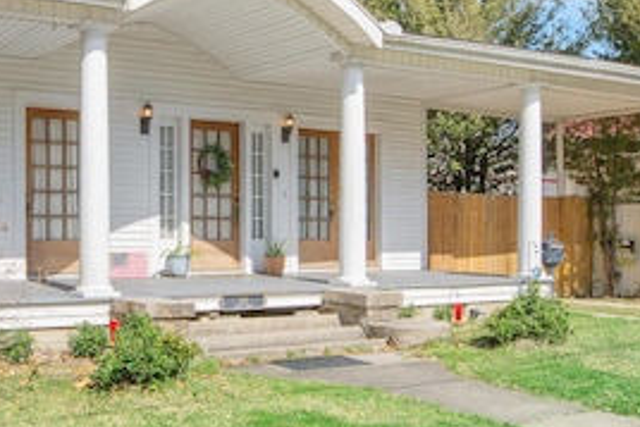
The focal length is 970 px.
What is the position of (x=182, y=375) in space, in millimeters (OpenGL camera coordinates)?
(-1095, -1276, -7743)

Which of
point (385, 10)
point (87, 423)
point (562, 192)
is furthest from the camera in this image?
point (385, 10)

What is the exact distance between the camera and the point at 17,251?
10.9 m

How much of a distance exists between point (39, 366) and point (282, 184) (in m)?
5.90

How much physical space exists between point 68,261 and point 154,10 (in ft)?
10.6

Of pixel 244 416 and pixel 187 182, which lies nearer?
pixel 244 416

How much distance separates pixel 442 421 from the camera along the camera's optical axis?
6.86 meters

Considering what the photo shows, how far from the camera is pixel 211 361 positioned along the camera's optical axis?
8628mm

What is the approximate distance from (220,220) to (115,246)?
5.59 feet

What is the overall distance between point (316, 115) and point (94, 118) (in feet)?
17.5

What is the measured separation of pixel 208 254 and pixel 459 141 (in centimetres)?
979

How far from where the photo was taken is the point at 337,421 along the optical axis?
6643 millimetres

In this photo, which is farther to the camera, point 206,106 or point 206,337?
point 206,106

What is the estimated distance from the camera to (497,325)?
1037 centimetres

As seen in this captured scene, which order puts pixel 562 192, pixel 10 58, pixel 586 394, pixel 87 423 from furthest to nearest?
pixel 562 192 > pixel 10 58 > pixel 586 394 > pixel 87 423

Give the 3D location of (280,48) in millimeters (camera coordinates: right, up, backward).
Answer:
(-477, 2003, -11693)

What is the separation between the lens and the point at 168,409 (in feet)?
22.4

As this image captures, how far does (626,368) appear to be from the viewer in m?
9.22

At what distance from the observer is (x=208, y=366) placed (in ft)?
27.4

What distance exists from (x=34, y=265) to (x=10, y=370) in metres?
3.41

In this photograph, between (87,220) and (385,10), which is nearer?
(87,220)

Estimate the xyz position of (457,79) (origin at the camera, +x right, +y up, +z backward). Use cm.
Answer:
(182, 181, -1330)

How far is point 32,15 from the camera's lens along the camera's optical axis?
8.71 metres
